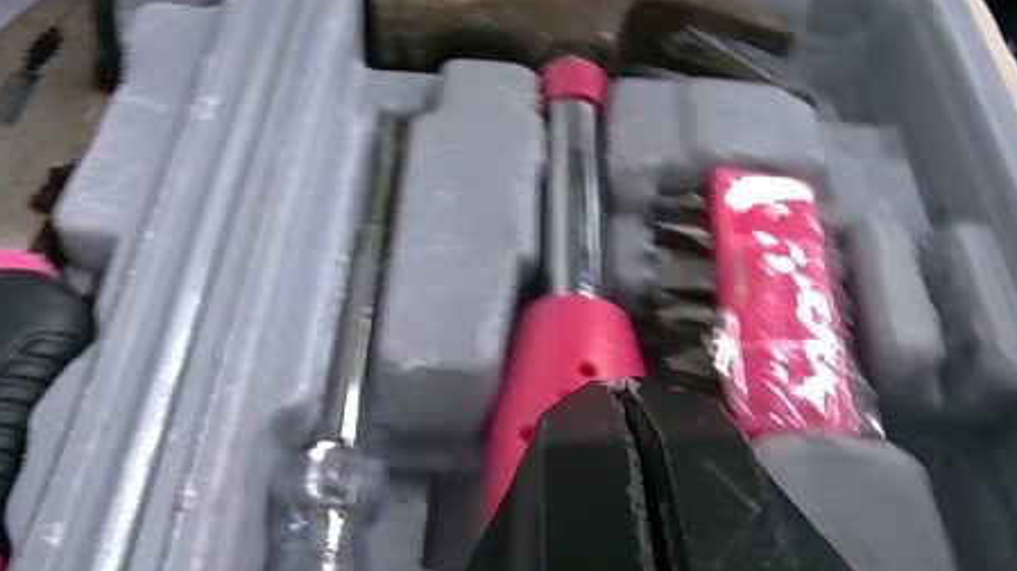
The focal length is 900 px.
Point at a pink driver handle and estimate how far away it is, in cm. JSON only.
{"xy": [571, 338], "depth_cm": 11.6}
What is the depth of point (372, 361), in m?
0.117
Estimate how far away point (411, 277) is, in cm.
12.2
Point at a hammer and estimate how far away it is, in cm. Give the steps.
Position in the image: (608, 14)
Opposite edges: (370, 13), (773, 13)
Size in the image = 773 - 370 = 403 px
Physical size ≈ 7.4 cm
Distance = focal length × physical size / size in the image = 900 × 7.4 / 403 = 16.5 cm
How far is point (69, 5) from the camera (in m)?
0.146
